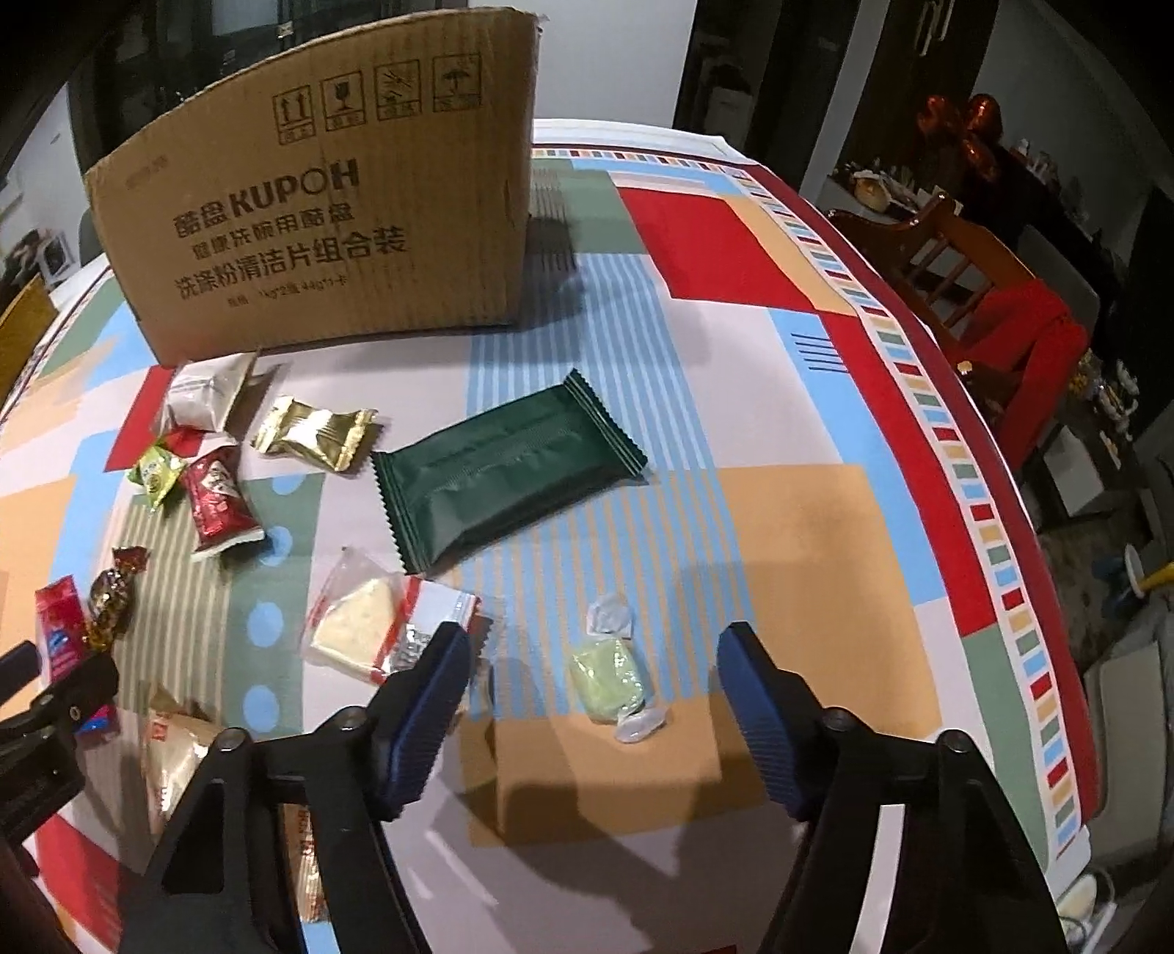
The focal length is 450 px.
Query: With respect to the cardboard box at (340, 187), is the pale green candy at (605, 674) on the right or the left as seen in the photo?
a: right
b: left
Result: a
Query: I'm trying to figure out the layout here. Is the pale green candy on the left or the right of the gold wrapper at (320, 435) in the photo?
a: right
b: left
Result: a
Query: To get the gold wrapper onto the cardboard box at (340, 187), is the required image direction down or up?
a: down
b: up
Result: b
Query: The pale green candy is the goal: which vertical direction on screen gets the cardboard box at (340, 187) there?
a: up
b: down
Result: b
Query: Looking at this image, is the pale green candy too wide for a gripper whose fingers open to 0.04 metres?
a: Yes
b: No
Result: b
